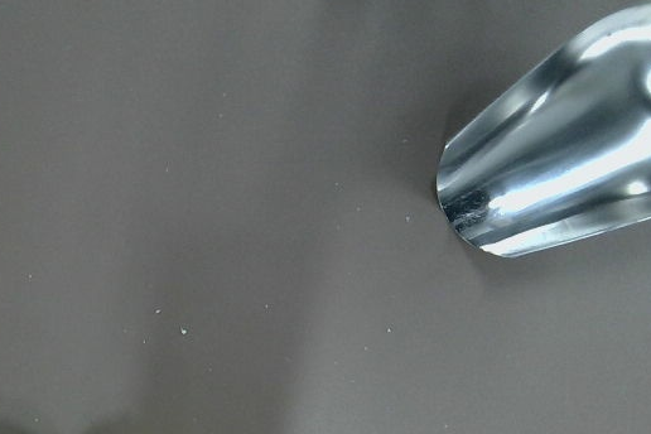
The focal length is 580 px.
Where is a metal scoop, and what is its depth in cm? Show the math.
Location: (565, 155)
Opposite edges: (541, 61), (591, 236)
Apparent size = sqrt((591 - 541)**2 + (236 - 61)**2) = 182 px
Physical size ~ 9.3 cm
Depth = focal length * physical size / apparent size = 580 * 9.3 / 182 = 29.6 cm
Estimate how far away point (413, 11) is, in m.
0.32
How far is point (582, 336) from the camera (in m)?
0.31
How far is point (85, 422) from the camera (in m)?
0.35
